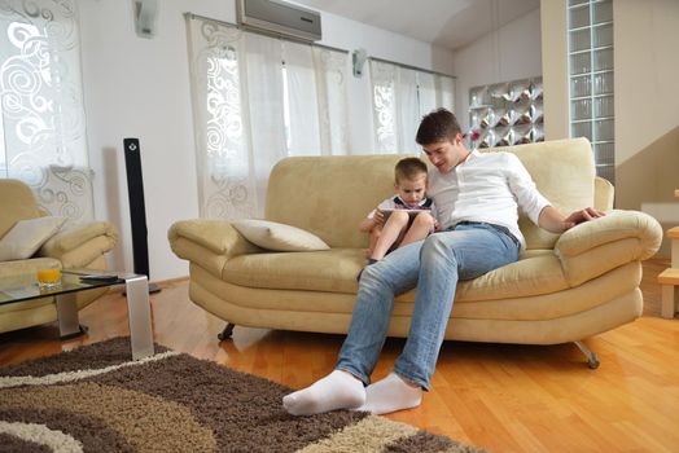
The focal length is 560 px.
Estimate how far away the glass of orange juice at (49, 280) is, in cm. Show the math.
Edges: (37, 279), (61, 279)
True size: about 9.3 cm
Size in pixels = 61 - 37 = 24 px
Depth = focal length * true size / size in pixels = 560 * 9.3 / 24 = 217.0 cm
